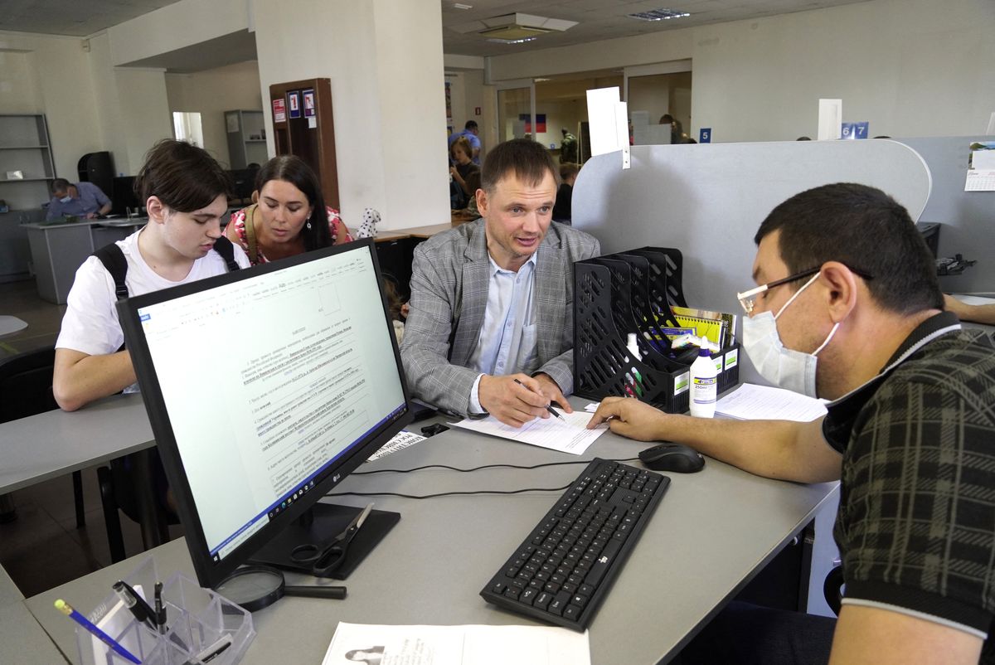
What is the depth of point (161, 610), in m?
0.788
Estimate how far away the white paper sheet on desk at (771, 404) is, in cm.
159.4
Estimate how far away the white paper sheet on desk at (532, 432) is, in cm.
148.3
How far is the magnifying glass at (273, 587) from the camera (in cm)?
94.7
